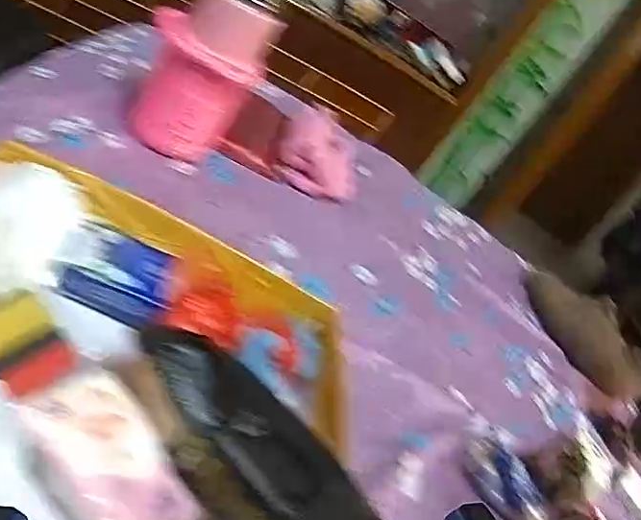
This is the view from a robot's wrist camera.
- What's the depth of the pink cup @ (196, 80) in this frame? Measure in millimeters.
- ~460 mm
- Along the viewing direction, how far away is the purple flowered tablecloth @ (422, 291)? Measure in millimeters.
- ~571 mm
- Estimate the camera's range to the point at (133, 177). Measure in millimeters.
- ~423 mm
- whats closer to the camera the point at (576, 99) or the point at (12, 102)
- the point at (12, 102)
